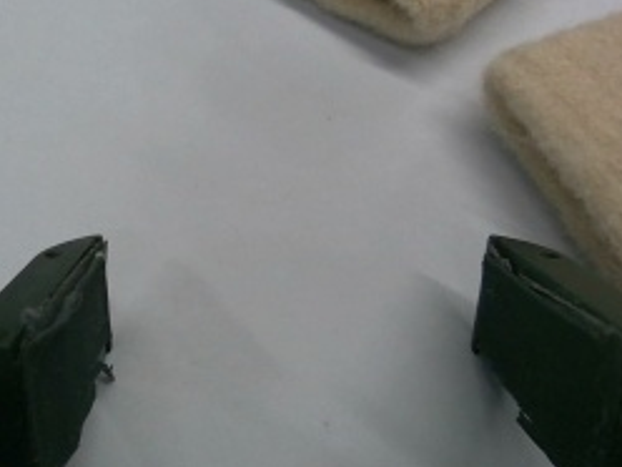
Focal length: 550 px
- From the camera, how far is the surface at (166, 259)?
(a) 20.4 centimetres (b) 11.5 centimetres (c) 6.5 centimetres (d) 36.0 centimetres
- (b) 11.5 centimetres
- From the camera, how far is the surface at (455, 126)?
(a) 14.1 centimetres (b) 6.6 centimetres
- (a) 14.1 centimetres
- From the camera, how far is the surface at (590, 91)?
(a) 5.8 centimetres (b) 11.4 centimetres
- (b) 11.4 centimetres
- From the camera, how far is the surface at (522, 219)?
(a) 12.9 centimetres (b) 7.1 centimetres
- (a) 12.9 centimetres
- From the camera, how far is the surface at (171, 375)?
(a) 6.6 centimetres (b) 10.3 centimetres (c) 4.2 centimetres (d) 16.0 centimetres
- (b) 10.3 centimetres
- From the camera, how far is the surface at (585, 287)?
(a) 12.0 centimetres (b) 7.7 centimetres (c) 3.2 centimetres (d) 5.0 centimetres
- (b) 7.7 centimetres
